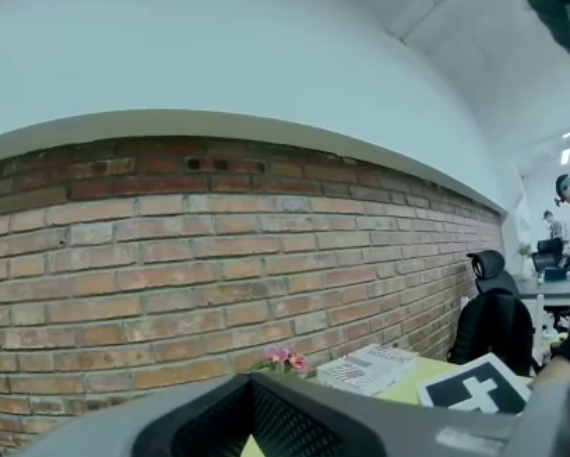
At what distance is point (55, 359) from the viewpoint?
0.770 ft

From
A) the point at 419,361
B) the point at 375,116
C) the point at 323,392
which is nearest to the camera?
the point at 323,392

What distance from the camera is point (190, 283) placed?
44.1 centimetres

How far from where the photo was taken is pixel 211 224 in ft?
1.66

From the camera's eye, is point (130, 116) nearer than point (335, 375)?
Yes

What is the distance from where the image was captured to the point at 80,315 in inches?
11.79

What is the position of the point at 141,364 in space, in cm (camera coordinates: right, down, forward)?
(-31.2, 29.5, 33.2)

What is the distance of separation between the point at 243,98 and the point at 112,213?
418mm

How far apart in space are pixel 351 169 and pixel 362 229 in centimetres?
23.0

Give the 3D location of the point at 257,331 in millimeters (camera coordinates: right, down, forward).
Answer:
(-62, 257, 482)

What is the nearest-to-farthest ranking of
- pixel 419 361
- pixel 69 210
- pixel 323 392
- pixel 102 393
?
1. pixel 323 392
2. pixel 102 393
3. pixel 69 210
4. pixel 419 361

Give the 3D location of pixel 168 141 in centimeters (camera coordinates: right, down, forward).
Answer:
(-30.0, -24.8, 51.2)

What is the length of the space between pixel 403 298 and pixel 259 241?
63.8 centimetres

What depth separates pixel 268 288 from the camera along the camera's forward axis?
20.85 inches

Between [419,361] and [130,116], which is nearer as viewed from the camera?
[130,116]

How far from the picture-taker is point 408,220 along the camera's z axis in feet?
3.04

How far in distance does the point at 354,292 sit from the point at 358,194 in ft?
1.16

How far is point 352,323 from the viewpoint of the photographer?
0.63 meters

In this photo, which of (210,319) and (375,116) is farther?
(375,116)

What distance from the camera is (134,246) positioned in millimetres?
404

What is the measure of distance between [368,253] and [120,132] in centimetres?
81.5

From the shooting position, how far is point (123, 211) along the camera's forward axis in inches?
16.27

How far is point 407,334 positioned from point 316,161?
0.76 metres
